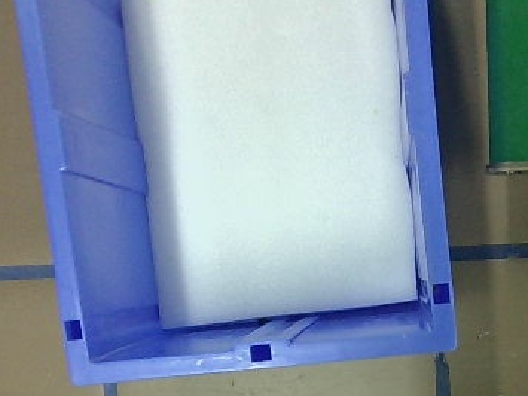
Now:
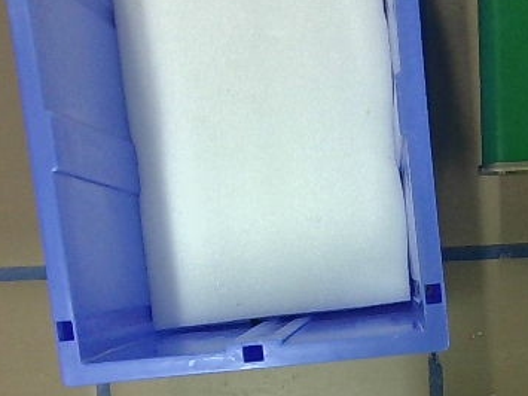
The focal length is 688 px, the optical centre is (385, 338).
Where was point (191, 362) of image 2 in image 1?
[199, 361]
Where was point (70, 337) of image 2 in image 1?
[78, 336]
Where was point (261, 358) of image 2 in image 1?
[268, 357]
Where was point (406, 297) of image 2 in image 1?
[414, 296]
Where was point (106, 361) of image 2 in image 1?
[114, 360]
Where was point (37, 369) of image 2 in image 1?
[45, 368]
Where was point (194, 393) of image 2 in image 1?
[201, 392]
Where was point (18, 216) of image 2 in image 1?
[26, 215]
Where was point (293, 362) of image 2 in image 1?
[301, 362]
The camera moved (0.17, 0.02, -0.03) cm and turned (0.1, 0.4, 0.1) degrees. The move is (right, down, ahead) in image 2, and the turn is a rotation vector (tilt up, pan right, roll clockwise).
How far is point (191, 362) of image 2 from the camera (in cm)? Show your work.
Same point in image 1: (199, 361)
Lens distortion: small
With the camera's turn undone = (199, 361) rotated by (-0.1, -0.4, -0.1) degrees = (194, 363)
Disparity in x = 194 − 191 = 3 px, too small to triangulate
Estimated depth ≈ 34.9 cm
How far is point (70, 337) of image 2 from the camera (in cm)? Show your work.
Same point in image 1: (78, 336)
Lens distortion: small
With the camera's turn undone = (78, 336) rotated by (-0.1, -0.4, -0.1) degrees = (72, 338)
Disparity in x = 72 − 70 = 2 px, too small to triangulate
Estimated depth ≈ 35.4 cm
